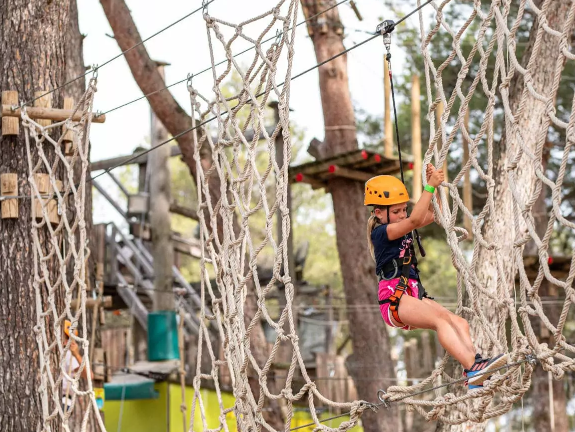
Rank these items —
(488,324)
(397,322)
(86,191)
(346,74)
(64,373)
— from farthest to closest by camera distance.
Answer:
1. (346,74)
2. (86,191)
3. (64,373)
4. (397,322)
5. (488,324)

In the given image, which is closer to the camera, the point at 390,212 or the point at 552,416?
the point at 390,212

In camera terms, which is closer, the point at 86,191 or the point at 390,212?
the point at 390,212

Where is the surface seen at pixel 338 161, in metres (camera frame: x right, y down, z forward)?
(0.32, -0.34, 13.04)

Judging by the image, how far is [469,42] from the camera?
20.5 meters

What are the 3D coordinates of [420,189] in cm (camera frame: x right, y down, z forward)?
(93, -18, 1461)

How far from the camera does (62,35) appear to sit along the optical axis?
890 centimetres

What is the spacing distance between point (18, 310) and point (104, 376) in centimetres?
407

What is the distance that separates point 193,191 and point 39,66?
22.9 m

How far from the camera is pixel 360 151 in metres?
12.6

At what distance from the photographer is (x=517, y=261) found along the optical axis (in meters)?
5.20

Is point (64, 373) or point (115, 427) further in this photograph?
point (115, 427)

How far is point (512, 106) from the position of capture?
10496 millimetres

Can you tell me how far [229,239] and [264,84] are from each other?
173cm

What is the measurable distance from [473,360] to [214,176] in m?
8.65

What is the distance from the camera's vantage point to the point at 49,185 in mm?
8409

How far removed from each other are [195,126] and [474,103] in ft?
45.1

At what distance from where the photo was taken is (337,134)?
46.6 ft

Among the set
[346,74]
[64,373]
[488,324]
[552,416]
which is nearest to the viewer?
[488,324]

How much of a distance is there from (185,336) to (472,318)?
23.7 ft

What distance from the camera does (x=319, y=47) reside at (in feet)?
47.5

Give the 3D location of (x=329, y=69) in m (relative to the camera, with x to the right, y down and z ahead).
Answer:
(0.29, -1.01, 14.41)

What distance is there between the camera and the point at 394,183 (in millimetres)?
6388
